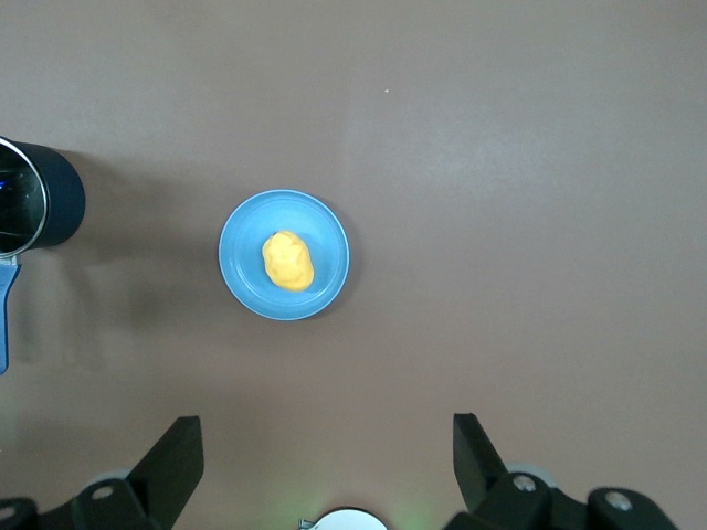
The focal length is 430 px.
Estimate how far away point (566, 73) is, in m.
0.595
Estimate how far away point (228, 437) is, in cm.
72.3
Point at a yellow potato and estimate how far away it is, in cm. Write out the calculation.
Location: (285, 253)
Edge pixels: (279, 231), (295, 290)
Size in the image = √((295 - 279)² + (290 - 231)²) = 61 px
Actual size ≈ 9.0 cm
Depth = focal length · actual size / size in the image = 430 · 9.0 / 61 = 63.4 cm
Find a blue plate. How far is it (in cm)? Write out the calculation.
Location: (268, 212)
Edge pixels: (219, 255), (348, 255)
Size in the image = 348 - 219 = 129 px
Actual size ≈ 19.7 cm
Depth = focal length · actual size / size in the image = 430 · 19.7 / 129 = 65.7 cm
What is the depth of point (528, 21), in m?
0.588
